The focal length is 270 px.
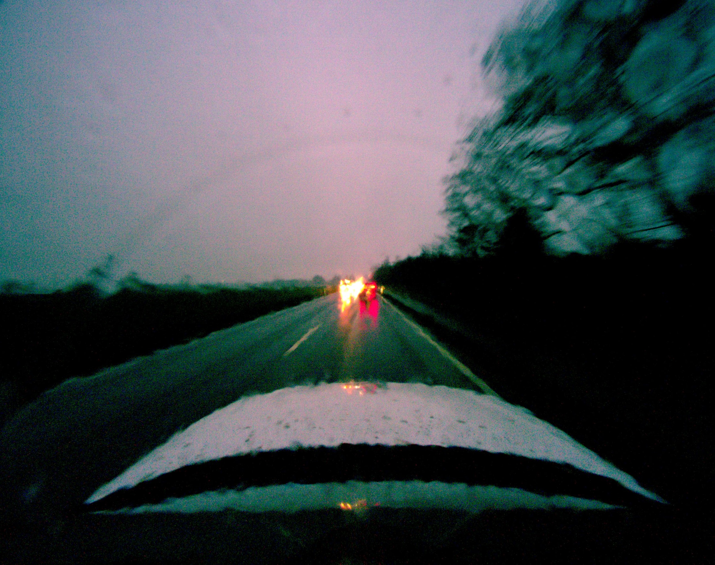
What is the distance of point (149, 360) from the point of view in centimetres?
631

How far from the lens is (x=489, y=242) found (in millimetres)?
13628

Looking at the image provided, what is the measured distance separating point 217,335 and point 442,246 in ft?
97.9

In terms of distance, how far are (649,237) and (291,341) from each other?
15.7m

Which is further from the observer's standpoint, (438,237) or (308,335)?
(438,237)

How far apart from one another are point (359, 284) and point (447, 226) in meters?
12.3

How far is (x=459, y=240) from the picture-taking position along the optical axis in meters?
28.3

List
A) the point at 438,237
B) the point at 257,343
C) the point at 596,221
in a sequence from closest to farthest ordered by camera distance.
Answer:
the point at 257,343 → the point at 596,221 → the point at 438,237

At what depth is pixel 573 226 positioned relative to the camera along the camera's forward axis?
34.3 feet

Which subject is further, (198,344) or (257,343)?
(198,344)

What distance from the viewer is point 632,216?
10084mm

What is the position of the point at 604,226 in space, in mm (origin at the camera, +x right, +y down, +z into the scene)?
(9869, -2182, 10900)

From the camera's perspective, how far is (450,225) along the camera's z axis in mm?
14525

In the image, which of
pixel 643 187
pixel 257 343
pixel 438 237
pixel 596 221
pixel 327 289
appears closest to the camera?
pixel 257 343

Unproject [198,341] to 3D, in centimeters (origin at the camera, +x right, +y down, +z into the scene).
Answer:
(-504, 182, 820)

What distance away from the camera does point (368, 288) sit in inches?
1004

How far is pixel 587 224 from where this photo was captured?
10.9m

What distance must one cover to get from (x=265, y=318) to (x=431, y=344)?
9.42 m

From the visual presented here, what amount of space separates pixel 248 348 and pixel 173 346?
3.14m

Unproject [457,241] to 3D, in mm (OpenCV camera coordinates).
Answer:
(10046, -4115, 28345)

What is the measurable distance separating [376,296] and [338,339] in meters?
18.6

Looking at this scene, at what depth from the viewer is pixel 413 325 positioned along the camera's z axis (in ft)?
30.6

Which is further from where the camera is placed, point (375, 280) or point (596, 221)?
point (375, 280)
